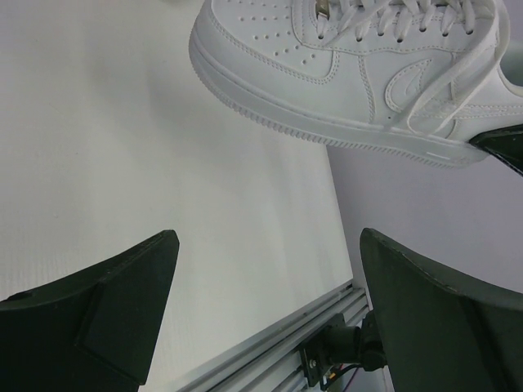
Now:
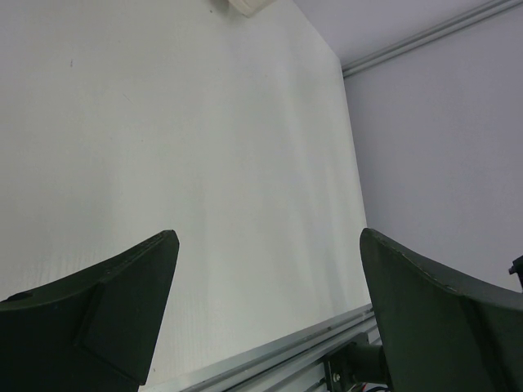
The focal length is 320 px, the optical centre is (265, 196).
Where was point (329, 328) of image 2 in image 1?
[305, 314]
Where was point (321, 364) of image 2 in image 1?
[297, 352]
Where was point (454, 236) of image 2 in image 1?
[423, 211]
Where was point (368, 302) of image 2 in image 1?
[344, 281]
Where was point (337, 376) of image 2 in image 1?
[314, 362]
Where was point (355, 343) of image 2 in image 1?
[330, 326]
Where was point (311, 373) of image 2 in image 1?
[289, 362]
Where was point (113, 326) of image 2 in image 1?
on the gripper
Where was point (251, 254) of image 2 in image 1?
[219, 254]
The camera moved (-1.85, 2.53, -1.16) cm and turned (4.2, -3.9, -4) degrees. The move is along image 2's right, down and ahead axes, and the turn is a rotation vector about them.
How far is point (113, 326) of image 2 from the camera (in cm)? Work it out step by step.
Same point in image 1: it moves with the camera, so can't triangulate
Depth by eye ≈ 9.0 cm
